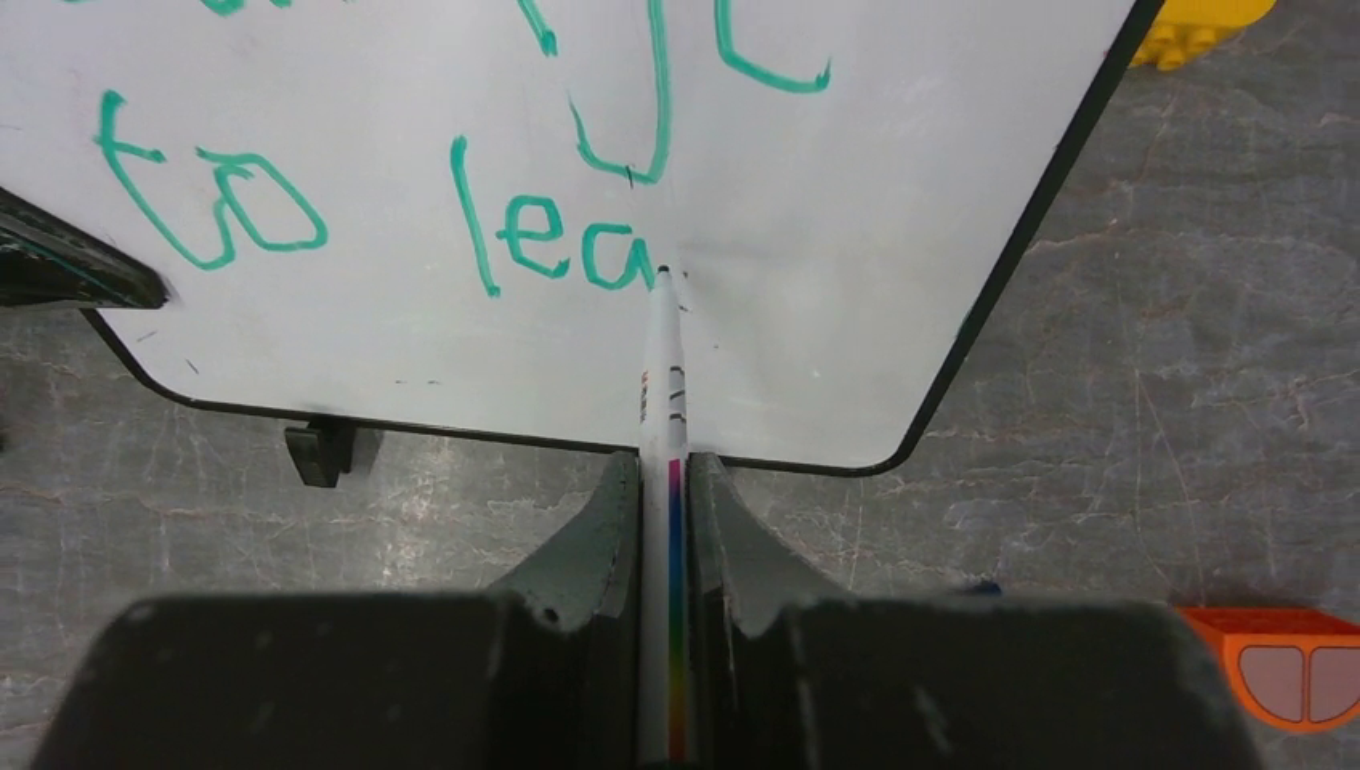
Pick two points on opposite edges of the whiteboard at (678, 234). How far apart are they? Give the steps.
Real size ≈ 26.7 cm
Endpoints: (93, 234), (1009, 234)
Size in the image = 1009 - 93 = 916 px
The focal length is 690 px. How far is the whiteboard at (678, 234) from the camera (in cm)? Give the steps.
Distance from the camera = focal length × real size / size in the image = 690 × 26.7 / 916 = 20.1 cm
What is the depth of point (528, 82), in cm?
16.3
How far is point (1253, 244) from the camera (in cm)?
29.6
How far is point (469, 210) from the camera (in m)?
0.19
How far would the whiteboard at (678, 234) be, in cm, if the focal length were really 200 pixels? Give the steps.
Distance from the camera = focal length × real size / size in the image = 200 × 26.7 / 916 = 5.8 cm
